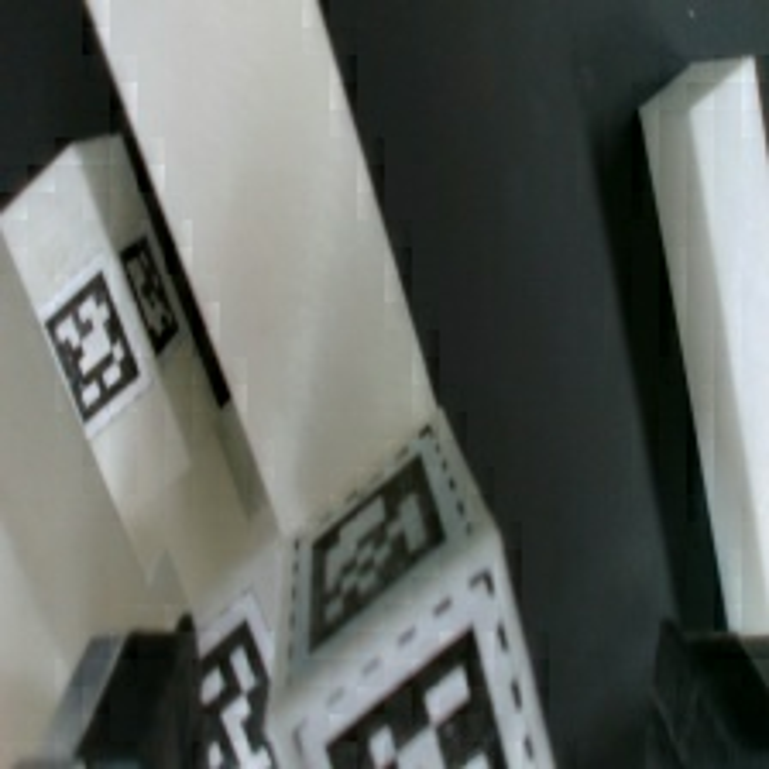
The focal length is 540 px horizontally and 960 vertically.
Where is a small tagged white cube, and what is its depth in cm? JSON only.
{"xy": [403, 640], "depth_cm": 6.5}
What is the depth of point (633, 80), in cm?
18.8
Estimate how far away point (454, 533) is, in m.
0.068
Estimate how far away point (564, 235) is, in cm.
19.4
